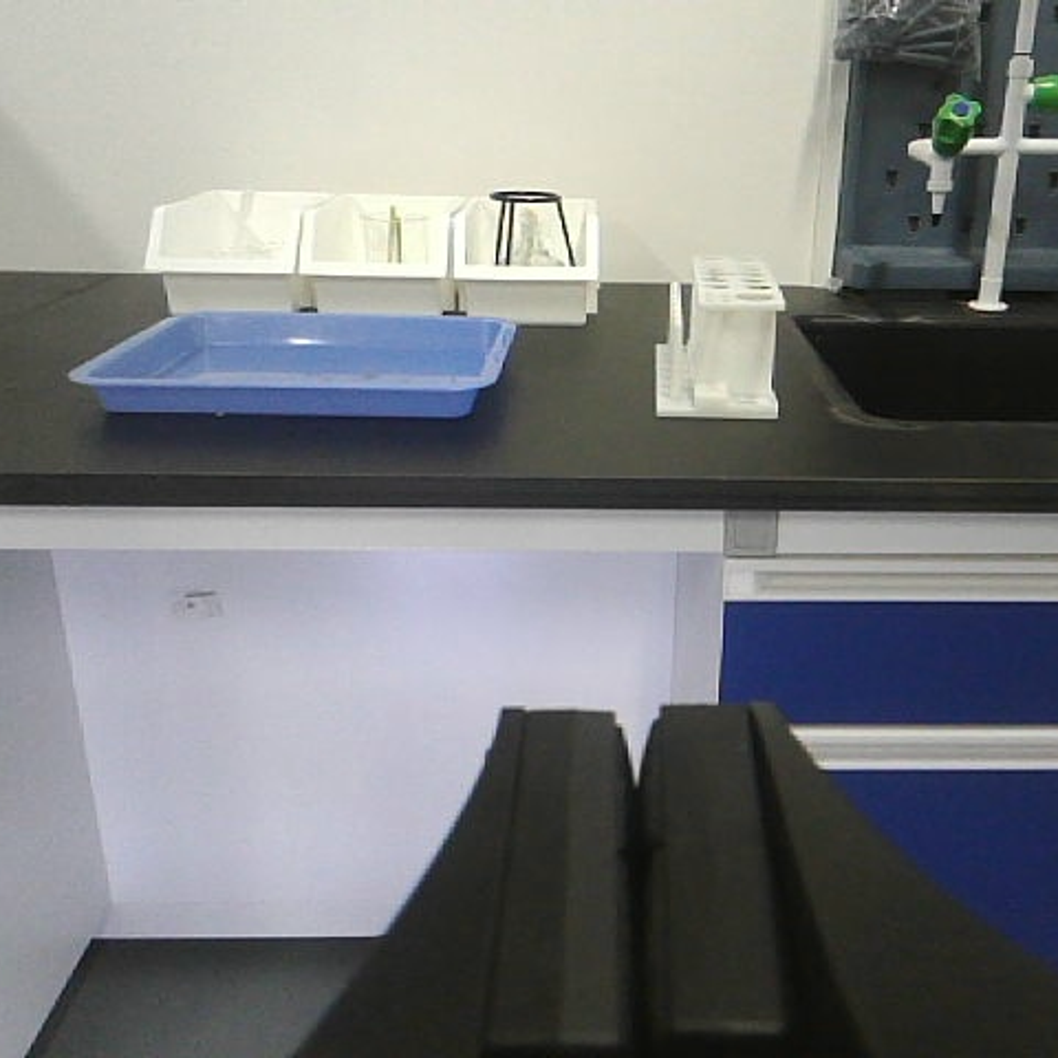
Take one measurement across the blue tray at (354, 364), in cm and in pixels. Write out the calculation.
Physical size: about 33.2 cm
Endpoints: (91, 361), (501, 367)
Size in pixels = sqrt((501 - 91)^2 + (367 - 361)^2) = 410 px
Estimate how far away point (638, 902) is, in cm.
8.7
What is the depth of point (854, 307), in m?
1.30
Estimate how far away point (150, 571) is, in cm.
117.1
